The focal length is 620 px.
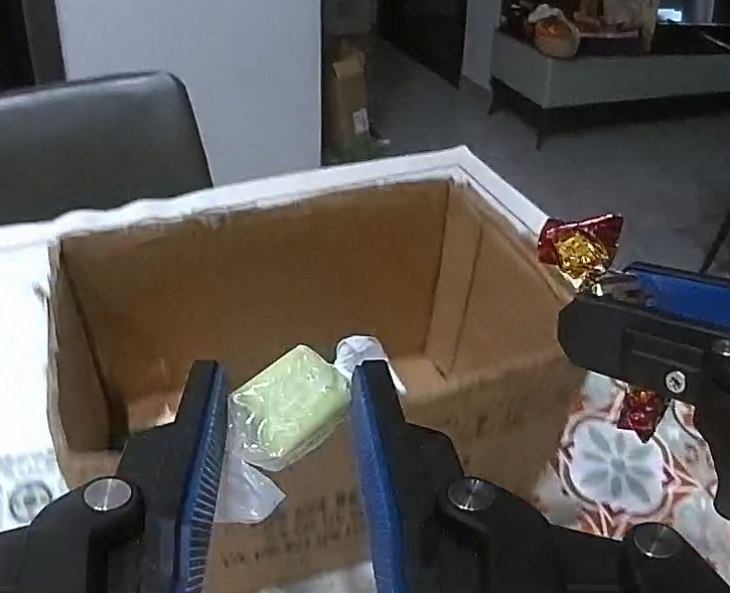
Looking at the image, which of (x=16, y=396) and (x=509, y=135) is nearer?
(x=16, y=396)

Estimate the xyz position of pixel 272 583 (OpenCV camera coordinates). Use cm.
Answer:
(-4.5, 15.5, 30.5)

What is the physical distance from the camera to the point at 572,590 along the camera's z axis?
2.92 inches

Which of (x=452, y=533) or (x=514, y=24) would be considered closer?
(x=452, y=533)

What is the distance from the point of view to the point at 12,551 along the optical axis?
73mm

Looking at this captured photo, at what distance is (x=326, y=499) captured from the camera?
25.5 cm

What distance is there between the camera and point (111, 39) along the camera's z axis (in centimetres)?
115.7

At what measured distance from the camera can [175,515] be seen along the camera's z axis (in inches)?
3.20

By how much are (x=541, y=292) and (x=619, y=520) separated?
16.9cm

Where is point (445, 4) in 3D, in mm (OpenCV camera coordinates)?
(424, -1402, 2766)

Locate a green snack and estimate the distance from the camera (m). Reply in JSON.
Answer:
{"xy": [291, 412], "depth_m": 0.128}

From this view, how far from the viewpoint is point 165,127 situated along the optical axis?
626 mm

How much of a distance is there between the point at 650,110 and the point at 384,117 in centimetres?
130.3

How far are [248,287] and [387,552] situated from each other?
28.1 centimetres

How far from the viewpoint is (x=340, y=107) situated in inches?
59.52

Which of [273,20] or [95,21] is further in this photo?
[273,20]

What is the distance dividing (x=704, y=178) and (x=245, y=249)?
2.485m

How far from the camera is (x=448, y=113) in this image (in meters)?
2.599
